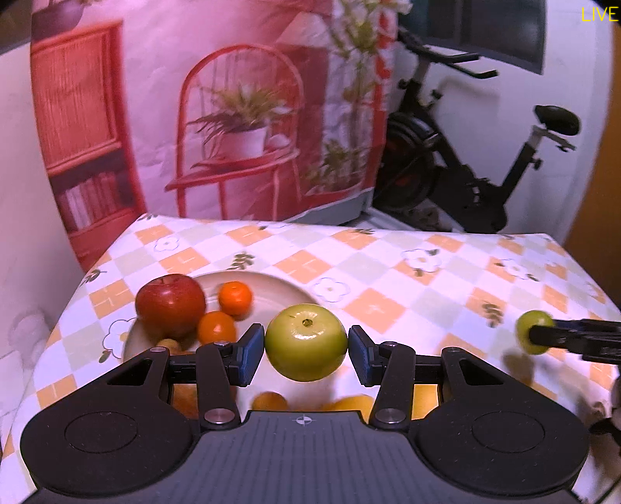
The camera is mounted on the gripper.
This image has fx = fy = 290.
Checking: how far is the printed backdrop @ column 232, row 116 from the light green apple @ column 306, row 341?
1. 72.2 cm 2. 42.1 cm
1
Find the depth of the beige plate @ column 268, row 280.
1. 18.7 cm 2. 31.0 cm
2
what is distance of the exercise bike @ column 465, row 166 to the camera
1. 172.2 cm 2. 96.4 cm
2
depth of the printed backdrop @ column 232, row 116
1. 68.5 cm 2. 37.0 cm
1
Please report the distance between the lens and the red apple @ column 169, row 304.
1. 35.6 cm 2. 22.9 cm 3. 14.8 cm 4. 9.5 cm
2
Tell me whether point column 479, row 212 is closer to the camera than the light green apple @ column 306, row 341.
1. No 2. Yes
1
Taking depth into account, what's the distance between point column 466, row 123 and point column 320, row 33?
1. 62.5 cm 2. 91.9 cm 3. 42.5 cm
2
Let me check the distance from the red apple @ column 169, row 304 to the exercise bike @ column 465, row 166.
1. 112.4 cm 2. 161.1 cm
1
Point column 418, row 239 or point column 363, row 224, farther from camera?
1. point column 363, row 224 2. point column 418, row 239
1
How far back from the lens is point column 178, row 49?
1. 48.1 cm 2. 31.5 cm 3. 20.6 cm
1
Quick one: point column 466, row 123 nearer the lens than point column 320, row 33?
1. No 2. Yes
1
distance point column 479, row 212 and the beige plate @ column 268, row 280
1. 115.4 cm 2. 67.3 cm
1
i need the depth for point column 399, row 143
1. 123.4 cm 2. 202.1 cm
1
